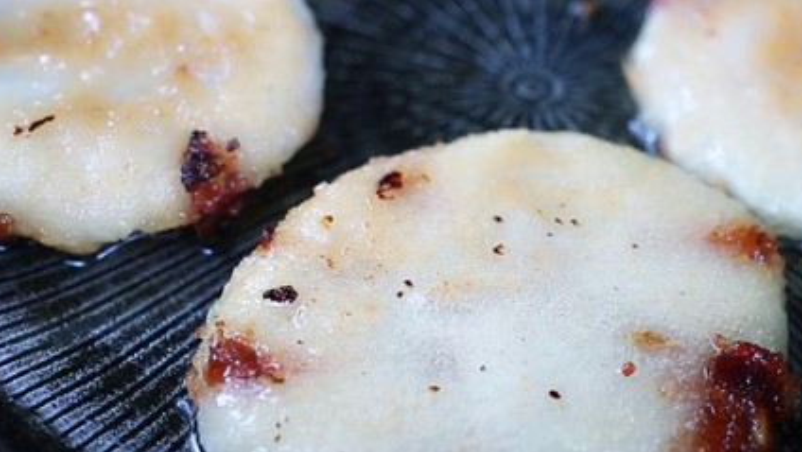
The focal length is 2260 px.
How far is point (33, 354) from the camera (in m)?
0.328
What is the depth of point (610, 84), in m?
0.378
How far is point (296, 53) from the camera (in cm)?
35.9
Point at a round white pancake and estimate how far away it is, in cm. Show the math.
Pixel: (496, 364)
Edge pixels: (201, 415), (785, 324)
Apparent size = √((785 - 201)² + (415 - 324)²) = 591 px
Real size ≈ 8.3 cm
Distance = focal length × real size / apparent size = 2260 × 8.3 / 591 = 31.7 cm
